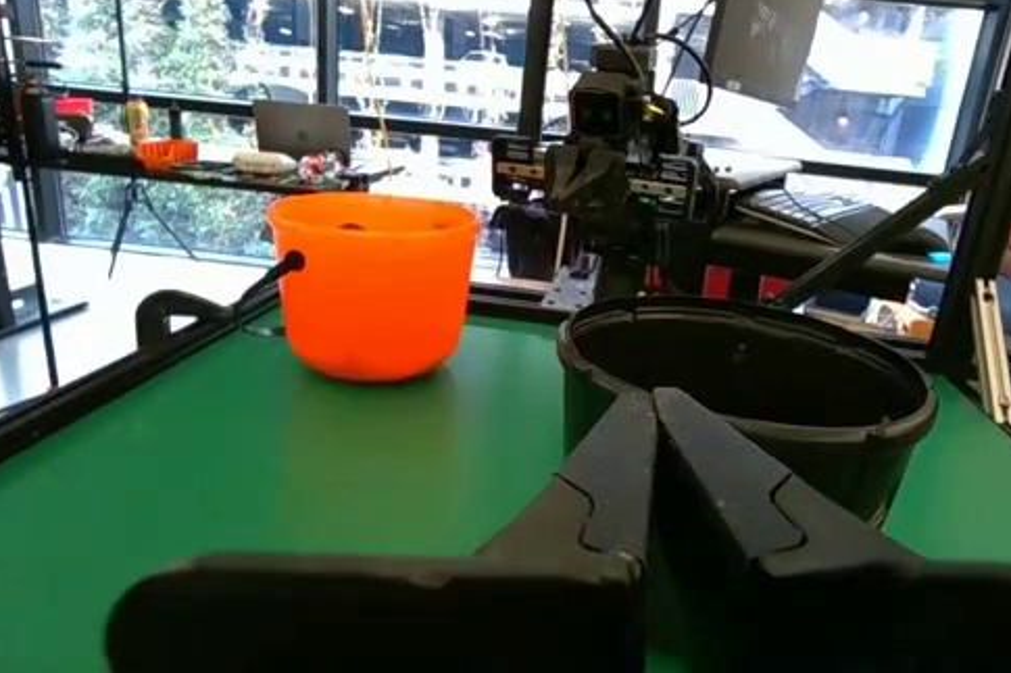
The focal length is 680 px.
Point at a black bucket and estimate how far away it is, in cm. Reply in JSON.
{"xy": [747, 392], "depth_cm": 41.4}
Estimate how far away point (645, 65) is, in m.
0.619
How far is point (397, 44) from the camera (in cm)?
319.4
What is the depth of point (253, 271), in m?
3.437
